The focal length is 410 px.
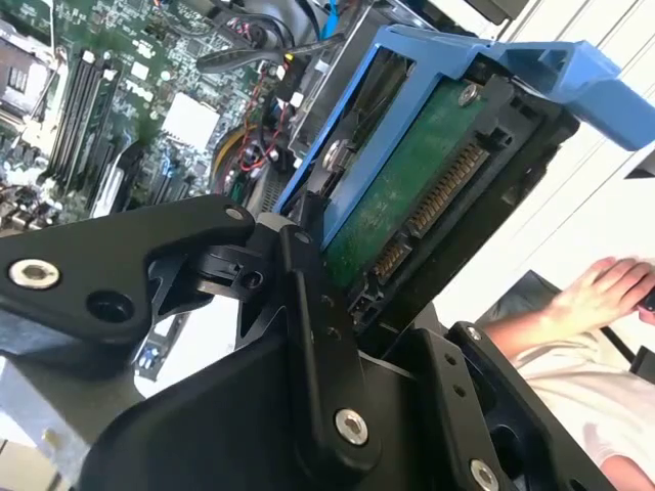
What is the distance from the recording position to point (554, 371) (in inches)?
25.71

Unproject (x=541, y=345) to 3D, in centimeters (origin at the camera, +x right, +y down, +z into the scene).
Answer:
(37.5, 17.7, 69.9)

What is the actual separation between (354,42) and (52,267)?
23.8 cm

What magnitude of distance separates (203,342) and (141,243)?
48.2cm

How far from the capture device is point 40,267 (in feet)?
0.215

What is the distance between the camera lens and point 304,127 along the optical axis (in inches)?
11.11

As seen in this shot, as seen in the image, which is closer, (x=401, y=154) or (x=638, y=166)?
(x=401, y=154)

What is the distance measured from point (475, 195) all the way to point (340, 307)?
4.0 centimetres

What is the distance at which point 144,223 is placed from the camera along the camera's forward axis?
0.088 metres

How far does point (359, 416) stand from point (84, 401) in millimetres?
43

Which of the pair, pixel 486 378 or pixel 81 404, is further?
pixel 486 378

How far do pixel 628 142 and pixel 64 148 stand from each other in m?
0.471

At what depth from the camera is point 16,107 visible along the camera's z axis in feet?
1.300

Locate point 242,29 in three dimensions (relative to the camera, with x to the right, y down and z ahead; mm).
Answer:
(-75, -192, 359)

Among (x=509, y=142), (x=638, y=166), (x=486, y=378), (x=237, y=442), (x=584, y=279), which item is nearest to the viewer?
(x=237, y=442)

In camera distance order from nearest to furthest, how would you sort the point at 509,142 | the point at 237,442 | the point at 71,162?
the point at 237,442, the point at 509,142, the point at 71,162

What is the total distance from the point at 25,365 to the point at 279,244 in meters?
0.061

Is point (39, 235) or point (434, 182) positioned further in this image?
point (434, 182)

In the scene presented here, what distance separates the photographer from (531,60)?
0.085 meters

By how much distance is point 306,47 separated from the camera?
0.865 feet

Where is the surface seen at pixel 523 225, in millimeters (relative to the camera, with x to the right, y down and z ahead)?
(240, -22, 489)

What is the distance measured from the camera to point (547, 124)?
83 mm

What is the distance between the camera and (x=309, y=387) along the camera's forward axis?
6.8 centimetres
